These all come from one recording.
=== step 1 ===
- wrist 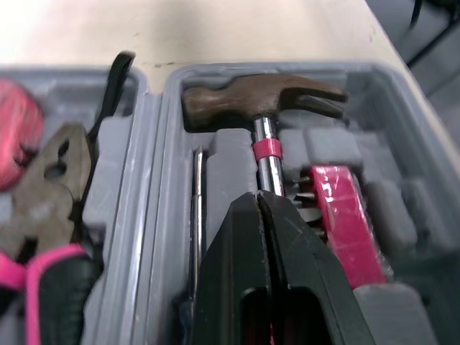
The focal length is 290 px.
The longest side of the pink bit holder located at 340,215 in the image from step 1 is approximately 44 millimeters.
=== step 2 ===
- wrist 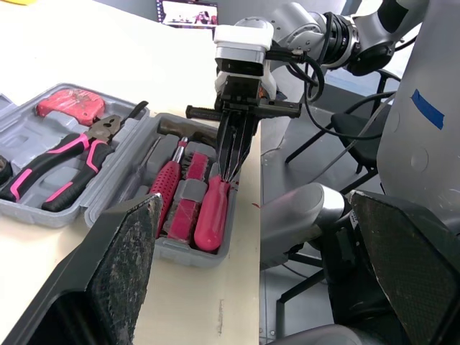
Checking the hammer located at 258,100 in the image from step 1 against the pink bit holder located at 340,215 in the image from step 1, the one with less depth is the pink bit holder.
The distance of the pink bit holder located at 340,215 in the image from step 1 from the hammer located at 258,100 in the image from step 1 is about 62 millimeters.
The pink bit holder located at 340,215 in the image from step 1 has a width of 15 millimeters.
